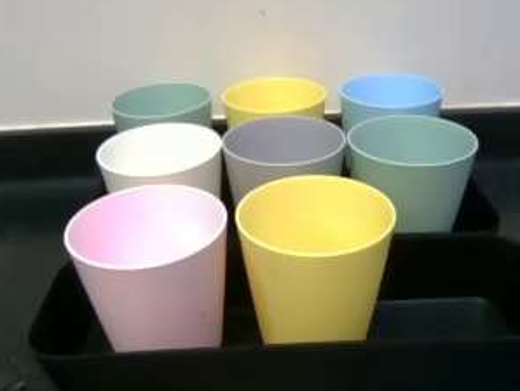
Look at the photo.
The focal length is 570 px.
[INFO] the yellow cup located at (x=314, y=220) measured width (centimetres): 6
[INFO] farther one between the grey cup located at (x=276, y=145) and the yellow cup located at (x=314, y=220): grey cup
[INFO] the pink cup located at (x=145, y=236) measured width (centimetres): 7
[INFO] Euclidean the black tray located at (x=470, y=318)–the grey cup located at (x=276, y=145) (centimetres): 16
